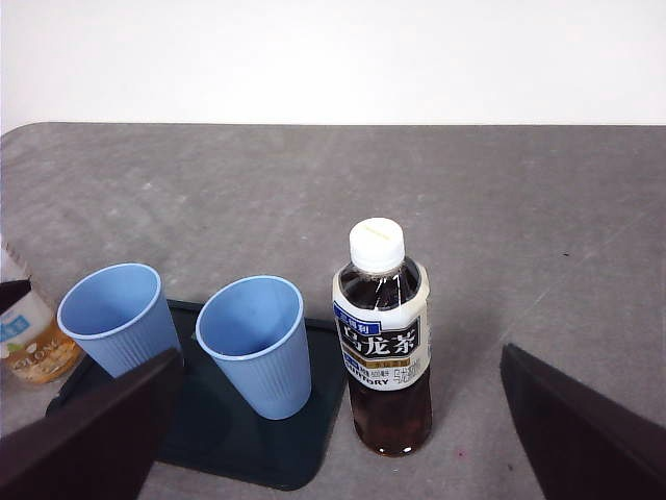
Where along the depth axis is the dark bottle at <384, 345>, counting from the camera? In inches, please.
11.0 in.
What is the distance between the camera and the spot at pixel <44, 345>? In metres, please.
Roughly 0.453 m.
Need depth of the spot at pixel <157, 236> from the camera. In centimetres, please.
About 62.4 cm.
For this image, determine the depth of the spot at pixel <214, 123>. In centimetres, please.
Approximately 85.1 cm.
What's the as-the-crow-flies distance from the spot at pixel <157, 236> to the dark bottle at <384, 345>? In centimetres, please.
~44.3 cm
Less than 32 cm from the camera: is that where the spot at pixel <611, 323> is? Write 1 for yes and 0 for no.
0
